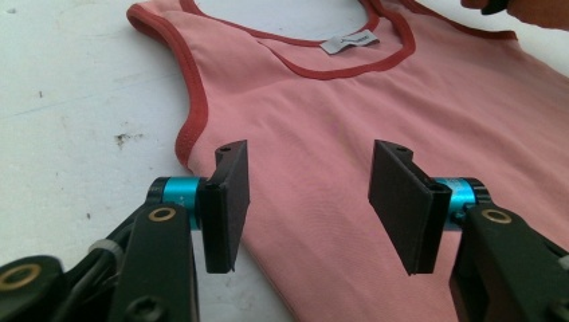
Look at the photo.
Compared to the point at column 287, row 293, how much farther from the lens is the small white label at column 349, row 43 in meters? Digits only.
0.128

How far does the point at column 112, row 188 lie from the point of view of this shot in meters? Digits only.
0.131

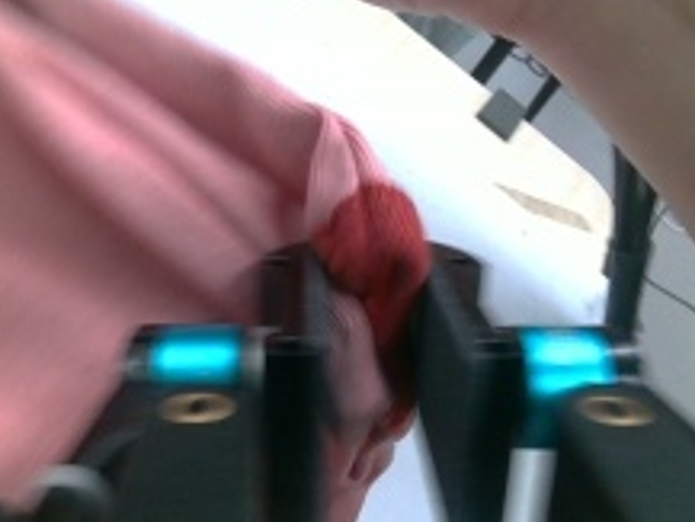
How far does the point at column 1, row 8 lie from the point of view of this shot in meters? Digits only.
0.163

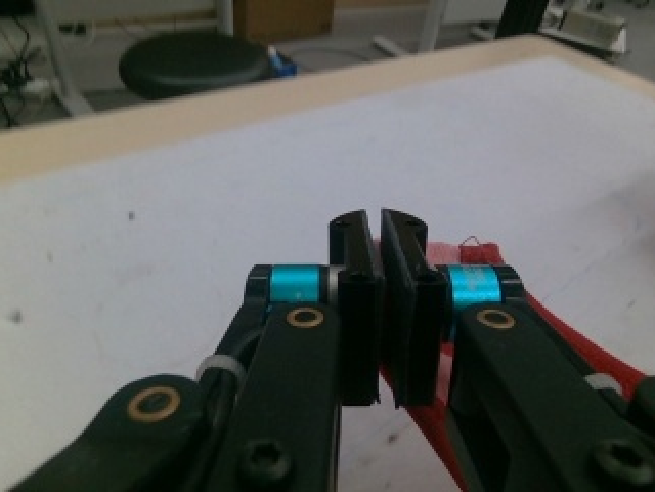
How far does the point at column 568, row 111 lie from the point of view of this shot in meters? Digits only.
0.372

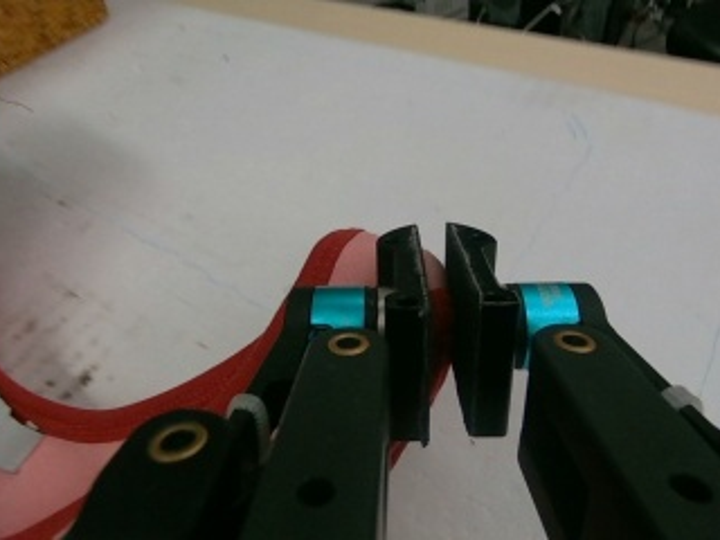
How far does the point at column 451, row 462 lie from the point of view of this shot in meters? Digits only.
0.147

